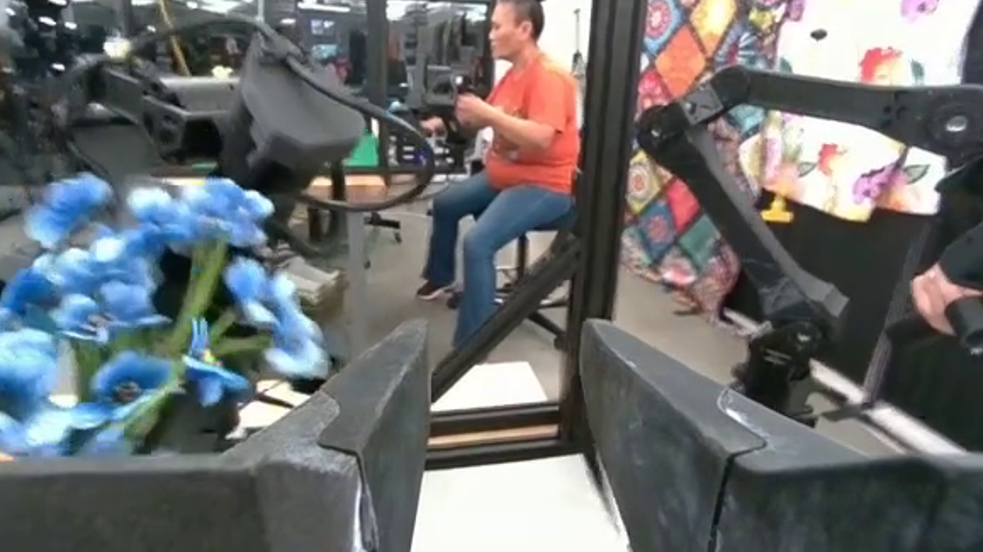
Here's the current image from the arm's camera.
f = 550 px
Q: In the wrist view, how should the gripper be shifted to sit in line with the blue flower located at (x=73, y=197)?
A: Left 161 millimetres / up 2 millimetres.
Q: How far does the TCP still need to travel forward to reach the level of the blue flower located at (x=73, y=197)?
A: About 112 millimetres.
